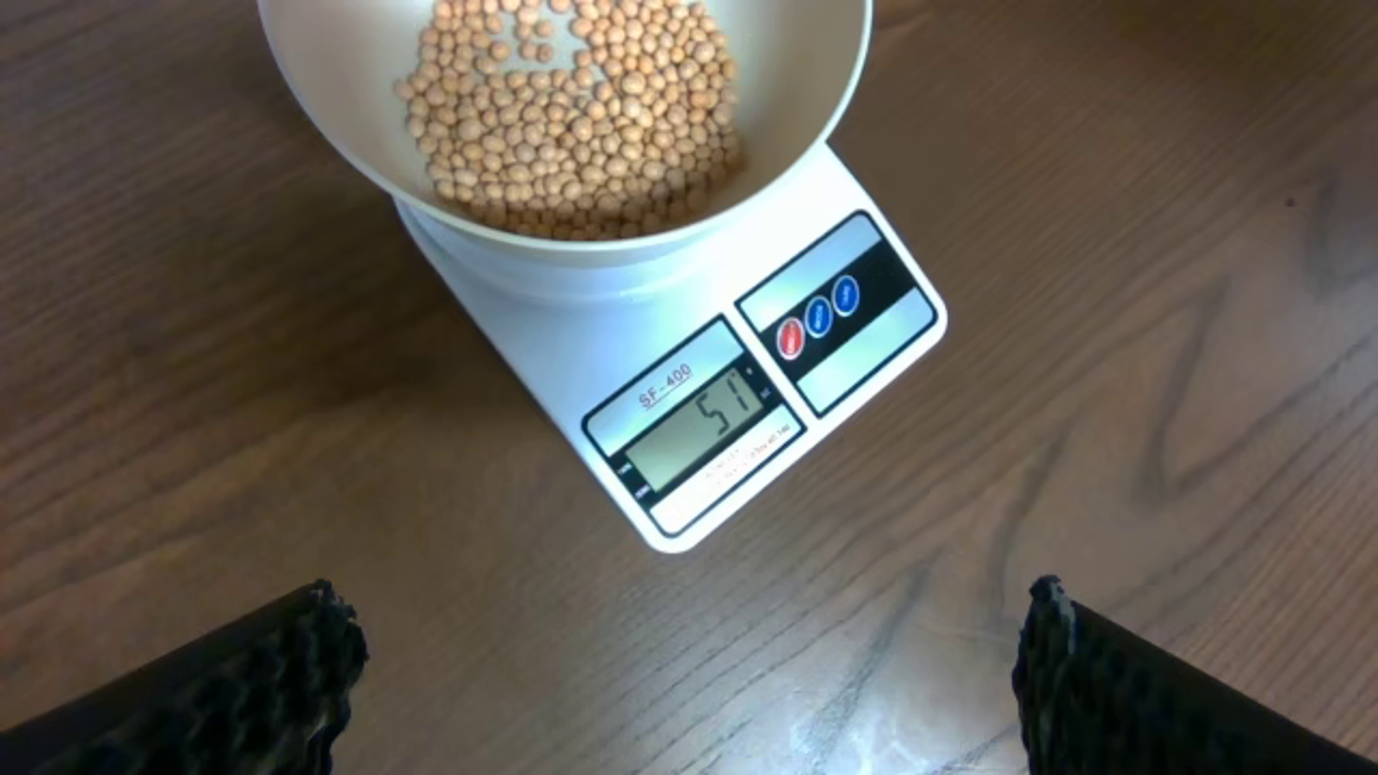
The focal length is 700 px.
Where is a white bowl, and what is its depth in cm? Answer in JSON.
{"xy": [341, 41], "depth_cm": 20.7}
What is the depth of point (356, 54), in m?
0.214
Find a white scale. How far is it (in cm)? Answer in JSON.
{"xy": [700, 358], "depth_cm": 26.1}
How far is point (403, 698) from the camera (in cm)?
24.6
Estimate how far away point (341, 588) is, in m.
0.249
